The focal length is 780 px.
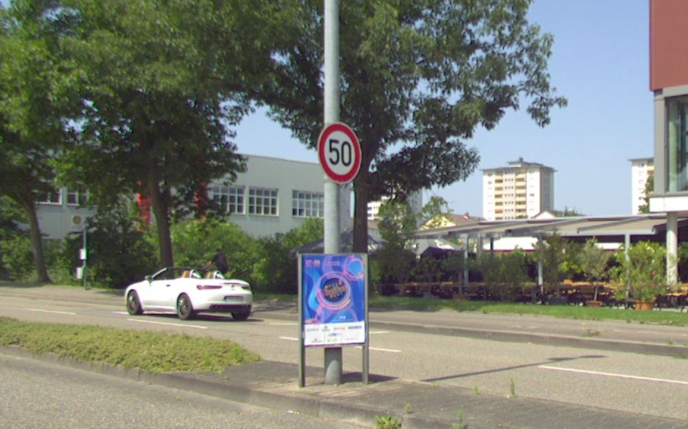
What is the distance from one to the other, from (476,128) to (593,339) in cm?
697

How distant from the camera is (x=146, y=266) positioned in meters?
46.5

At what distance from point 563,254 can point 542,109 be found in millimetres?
4516

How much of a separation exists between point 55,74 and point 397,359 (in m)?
20.8

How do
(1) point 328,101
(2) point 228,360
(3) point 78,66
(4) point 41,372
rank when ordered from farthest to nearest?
(3) point 78,66
(1) point 328,101
(4) point 41,372
(2) point 228,360

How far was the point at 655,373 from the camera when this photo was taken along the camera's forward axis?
10.5 metres

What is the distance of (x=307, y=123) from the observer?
95.6 feet

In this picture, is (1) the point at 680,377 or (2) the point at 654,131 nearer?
(1) the point at 680,377

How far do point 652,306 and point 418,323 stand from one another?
7.65 m

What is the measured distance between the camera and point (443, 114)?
2016 centimetres

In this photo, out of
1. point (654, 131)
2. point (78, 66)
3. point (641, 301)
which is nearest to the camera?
point (641, 301)

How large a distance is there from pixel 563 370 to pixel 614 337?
189 inches

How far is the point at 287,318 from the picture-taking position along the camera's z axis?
69.1 ft

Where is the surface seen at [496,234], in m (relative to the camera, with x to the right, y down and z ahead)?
(6.44, 0.81, 32.19)

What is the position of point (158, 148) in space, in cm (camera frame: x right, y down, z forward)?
(-714, -252, 3195)

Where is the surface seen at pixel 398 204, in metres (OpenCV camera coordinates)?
(1.94, -0.35, 27.12)

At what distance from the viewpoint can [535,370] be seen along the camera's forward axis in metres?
10.6

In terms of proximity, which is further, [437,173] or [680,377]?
[437,173]

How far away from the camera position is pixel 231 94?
2505 cm

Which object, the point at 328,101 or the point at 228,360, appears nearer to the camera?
the point at 228,360

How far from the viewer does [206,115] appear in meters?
35.8

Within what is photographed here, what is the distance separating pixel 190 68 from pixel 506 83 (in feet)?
27.3

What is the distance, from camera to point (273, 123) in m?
30.3
